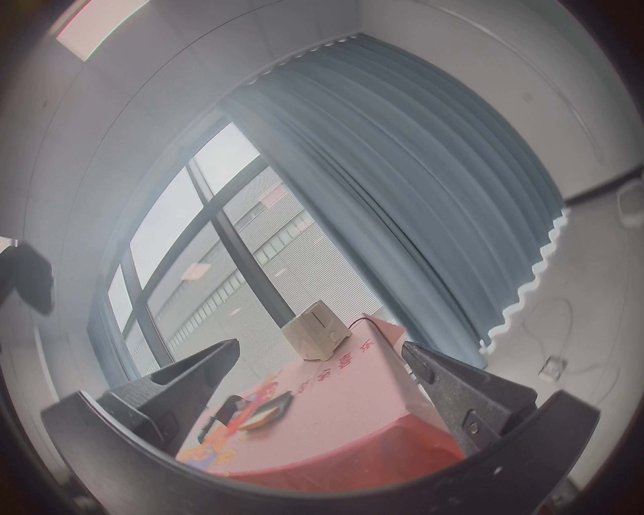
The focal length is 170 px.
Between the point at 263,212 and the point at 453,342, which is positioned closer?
the point at 453,342

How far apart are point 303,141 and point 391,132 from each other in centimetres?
55.0

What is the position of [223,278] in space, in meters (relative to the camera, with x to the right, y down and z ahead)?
(-0.730, 0.158, 1.196)

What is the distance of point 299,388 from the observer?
408 millimetres

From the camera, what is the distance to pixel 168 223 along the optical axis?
1.333 meters

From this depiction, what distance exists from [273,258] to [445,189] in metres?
1.154

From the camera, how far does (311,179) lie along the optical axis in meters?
0.912

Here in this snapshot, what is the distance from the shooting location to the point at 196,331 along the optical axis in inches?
47.88

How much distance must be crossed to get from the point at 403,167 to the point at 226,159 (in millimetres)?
1405

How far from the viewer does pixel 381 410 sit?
183 millimetres

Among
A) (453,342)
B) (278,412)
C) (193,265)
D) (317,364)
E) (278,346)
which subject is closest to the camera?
(278,412)

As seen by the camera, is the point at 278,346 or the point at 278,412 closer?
the point at 278,412

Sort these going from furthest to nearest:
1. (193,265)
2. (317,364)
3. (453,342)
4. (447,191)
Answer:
(193,265)
(447,191)
(453,342)
(317,364)

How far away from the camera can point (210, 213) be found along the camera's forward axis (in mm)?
1193

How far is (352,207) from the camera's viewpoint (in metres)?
0.838

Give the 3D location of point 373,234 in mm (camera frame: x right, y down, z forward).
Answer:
(248, -108, 806)

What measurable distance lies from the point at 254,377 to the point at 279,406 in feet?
3.289

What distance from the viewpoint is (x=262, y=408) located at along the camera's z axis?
1.276 ft

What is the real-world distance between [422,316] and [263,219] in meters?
1.152

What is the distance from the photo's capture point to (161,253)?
1327 millimetres

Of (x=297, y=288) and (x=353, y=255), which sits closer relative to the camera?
(x=353, y=255)

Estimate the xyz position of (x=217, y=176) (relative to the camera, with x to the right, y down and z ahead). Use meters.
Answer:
(-0.899, -0.696, 1.283)

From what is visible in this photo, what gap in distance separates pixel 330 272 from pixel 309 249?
19.7cm
